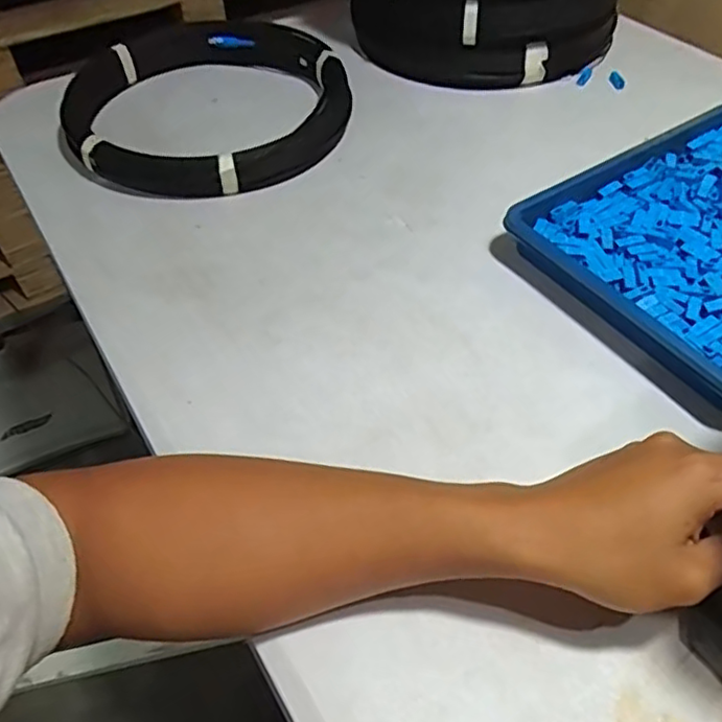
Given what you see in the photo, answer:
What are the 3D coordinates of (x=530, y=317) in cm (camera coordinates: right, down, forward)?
(13.1, -3.3, 49.5)

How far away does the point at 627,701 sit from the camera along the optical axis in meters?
0.31

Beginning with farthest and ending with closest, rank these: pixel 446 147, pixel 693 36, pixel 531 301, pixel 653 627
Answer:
pixel 693 36 > pixel 446 147 > pixel 531 301 > pixel 653 627

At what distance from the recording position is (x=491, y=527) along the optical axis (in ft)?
0.99

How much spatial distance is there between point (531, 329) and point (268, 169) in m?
0.28

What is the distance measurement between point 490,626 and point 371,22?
0.65 metres

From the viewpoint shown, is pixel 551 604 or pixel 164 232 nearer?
pixel 551 604

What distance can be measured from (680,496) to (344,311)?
0.932ft

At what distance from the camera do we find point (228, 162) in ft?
1.89

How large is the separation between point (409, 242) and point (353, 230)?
52 mm

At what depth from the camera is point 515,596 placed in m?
0.35

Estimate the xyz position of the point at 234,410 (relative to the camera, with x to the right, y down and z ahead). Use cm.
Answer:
(-8.6, 3.4, 44.6)

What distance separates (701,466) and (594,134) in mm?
498

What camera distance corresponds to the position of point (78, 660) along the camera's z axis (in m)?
1.01

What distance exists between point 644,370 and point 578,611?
0.19m

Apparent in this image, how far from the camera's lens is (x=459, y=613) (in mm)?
345

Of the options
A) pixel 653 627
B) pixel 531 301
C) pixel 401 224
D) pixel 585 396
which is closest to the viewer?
pixel 653 627

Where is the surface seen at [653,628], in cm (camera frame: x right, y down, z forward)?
(15.7, 14.4, 33.8)

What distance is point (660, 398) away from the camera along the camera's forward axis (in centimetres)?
44.4

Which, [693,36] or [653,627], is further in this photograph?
[693,36]

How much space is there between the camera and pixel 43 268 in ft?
4.96

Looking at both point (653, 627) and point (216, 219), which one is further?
point (216, 219)

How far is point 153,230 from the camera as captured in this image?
0.58m
